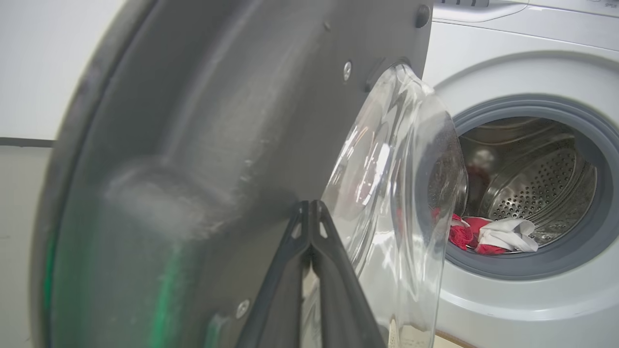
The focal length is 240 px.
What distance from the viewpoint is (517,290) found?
44.8 cm

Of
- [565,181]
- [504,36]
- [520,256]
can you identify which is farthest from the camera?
[565,181]

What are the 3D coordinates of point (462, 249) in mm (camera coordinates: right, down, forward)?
(346, 138, 522)

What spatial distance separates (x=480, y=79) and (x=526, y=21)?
9.4 cm

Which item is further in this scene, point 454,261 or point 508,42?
point 454,261

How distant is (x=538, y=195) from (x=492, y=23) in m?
0.576

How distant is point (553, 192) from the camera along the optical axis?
0.642 meters

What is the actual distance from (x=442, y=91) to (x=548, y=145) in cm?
46.9

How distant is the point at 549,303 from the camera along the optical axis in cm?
42.4

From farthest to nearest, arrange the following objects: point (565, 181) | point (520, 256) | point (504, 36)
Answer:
1. point (565, 181)
2. point (520, 256)
3. point (504, 36)

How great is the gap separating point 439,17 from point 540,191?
617 mm

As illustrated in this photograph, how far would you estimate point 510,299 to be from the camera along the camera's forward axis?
45.9cm

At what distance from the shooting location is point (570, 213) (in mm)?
604

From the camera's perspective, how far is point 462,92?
0.402 meters

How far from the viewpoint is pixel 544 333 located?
1.404 ft

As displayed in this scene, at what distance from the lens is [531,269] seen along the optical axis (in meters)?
0.429

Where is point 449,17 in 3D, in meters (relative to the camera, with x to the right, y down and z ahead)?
(0.232, -0.283, 0.369)

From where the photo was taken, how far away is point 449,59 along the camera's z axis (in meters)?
0.380

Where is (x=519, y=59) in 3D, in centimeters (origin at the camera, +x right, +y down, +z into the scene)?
(33.1, -20.5, 34.9)

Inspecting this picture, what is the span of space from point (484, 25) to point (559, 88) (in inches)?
5.93

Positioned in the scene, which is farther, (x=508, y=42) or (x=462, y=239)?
(x=462, y=239)

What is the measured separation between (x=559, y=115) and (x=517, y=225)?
0.819ft
